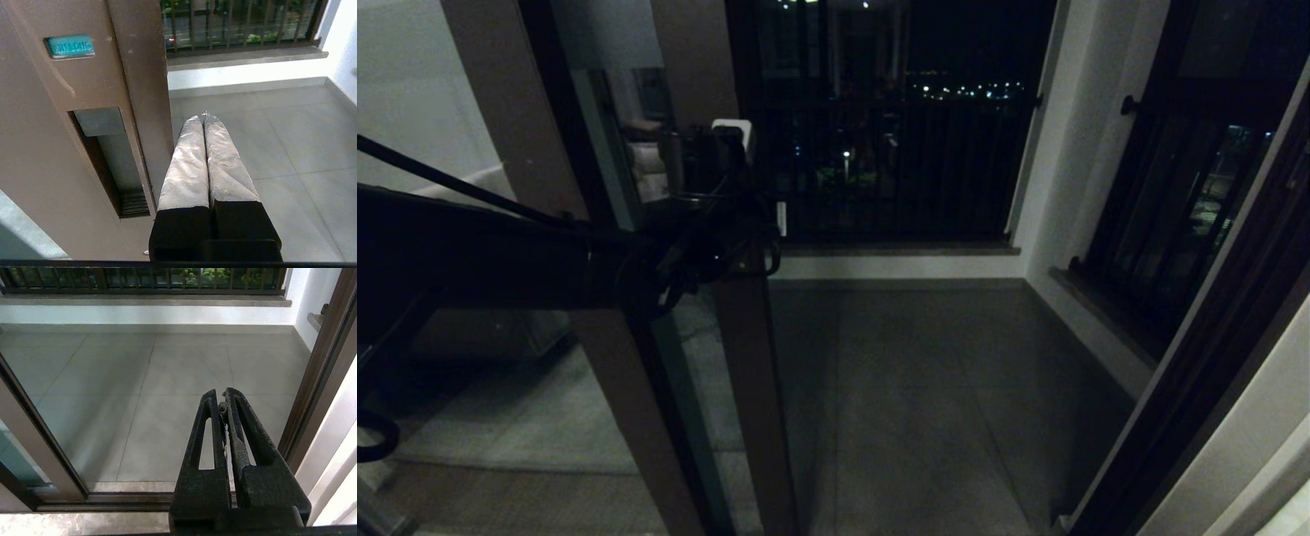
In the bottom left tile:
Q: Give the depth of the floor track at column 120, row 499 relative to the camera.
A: 100.2 centimeters
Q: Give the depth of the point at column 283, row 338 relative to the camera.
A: 165.2 centimeters
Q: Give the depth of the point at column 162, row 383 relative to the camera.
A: 145.6 centimeters
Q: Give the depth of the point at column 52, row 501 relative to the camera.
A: 111.8 centimeters
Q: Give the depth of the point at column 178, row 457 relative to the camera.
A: 112.9 centimeters
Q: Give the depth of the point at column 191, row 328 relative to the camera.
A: 185.3 centimeters
